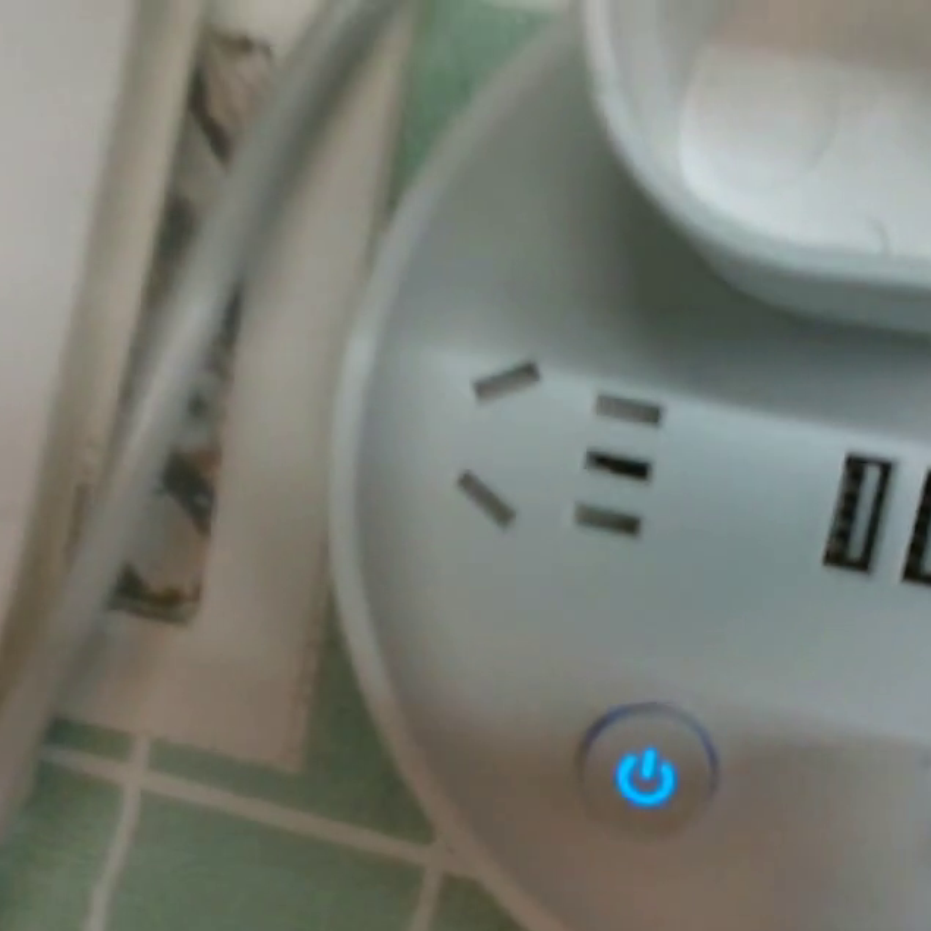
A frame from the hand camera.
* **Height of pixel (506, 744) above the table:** 1.0 in
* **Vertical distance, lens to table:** 6.8 in
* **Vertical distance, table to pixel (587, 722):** 1.0 in
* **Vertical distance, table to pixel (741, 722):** 1.0 in
